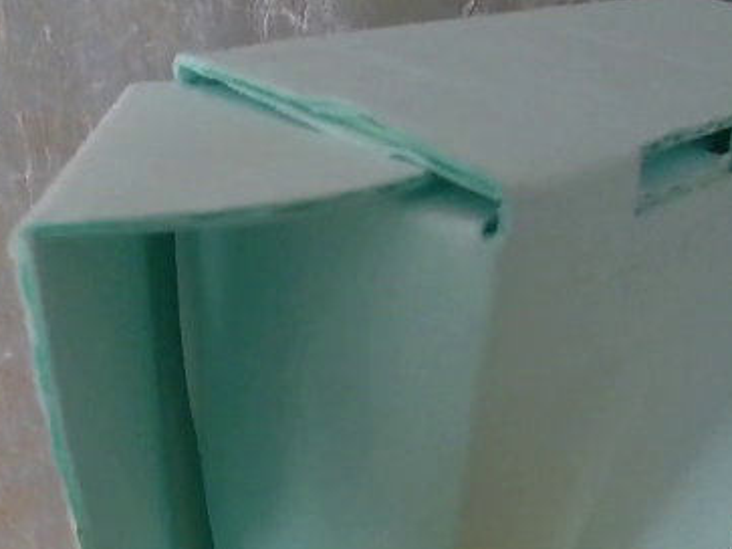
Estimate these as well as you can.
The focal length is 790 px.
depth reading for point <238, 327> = 6.3 cm
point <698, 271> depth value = 8.6 cm
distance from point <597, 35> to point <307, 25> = 11.4 cm
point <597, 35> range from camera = 10.4 cm
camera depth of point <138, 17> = 25.8 cm
